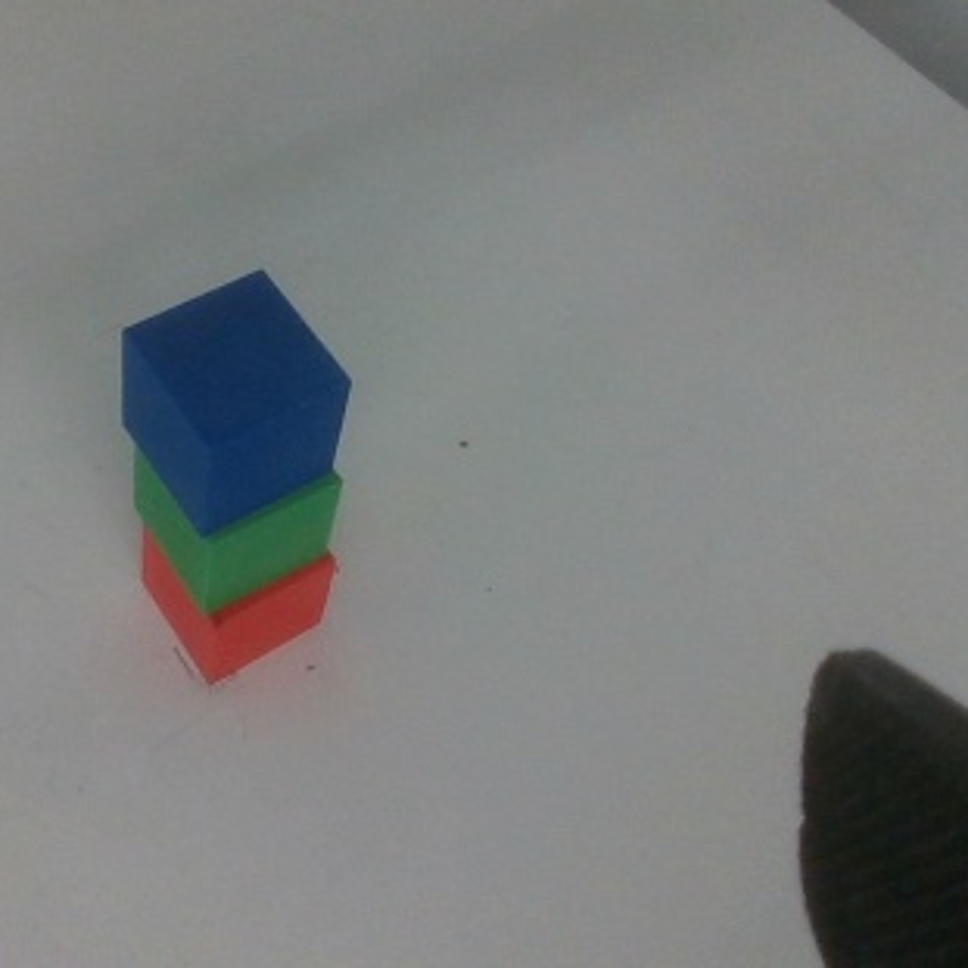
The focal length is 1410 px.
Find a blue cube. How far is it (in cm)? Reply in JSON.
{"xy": [234, 381], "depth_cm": 41.5}
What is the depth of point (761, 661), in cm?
53.9
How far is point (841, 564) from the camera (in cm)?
56.6
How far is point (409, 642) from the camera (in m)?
0.53
